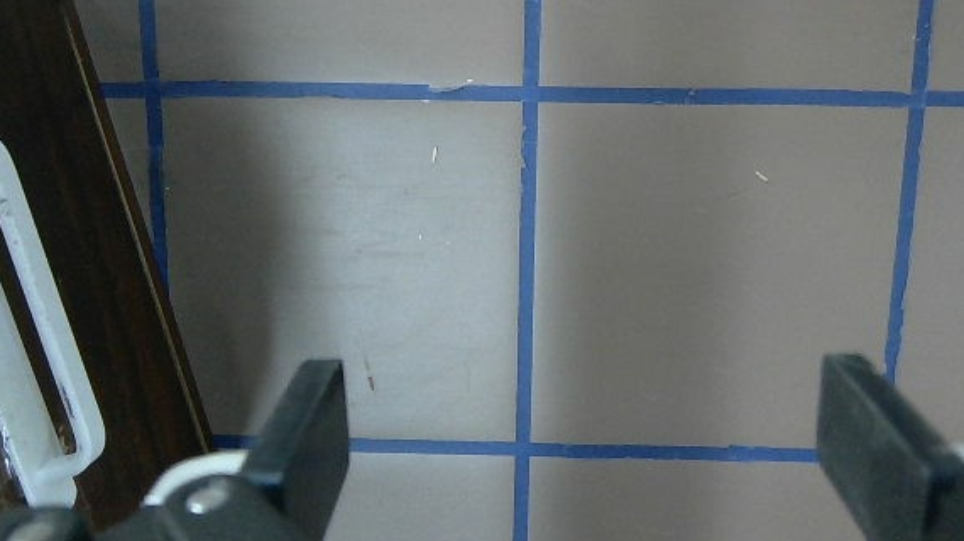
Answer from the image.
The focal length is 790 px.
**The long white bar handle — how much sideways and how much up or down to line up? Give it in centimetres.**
left 22.9, down 12.9

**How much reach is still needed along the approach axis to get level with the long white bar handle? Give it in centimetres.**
16.5

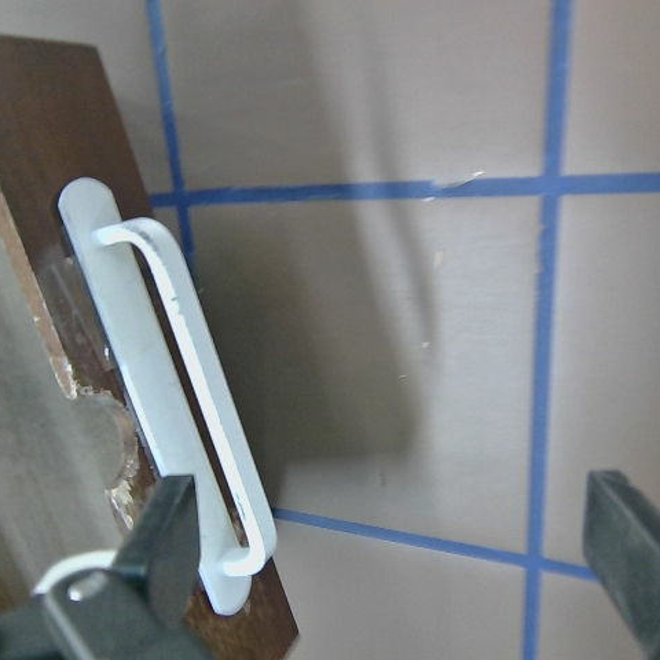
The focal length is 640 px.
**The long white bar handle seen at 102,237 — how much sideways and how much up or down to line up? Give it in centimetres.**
left 10.9, up 5.3

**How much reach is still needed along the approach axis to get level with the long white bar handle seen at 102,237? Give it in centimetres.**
10.6

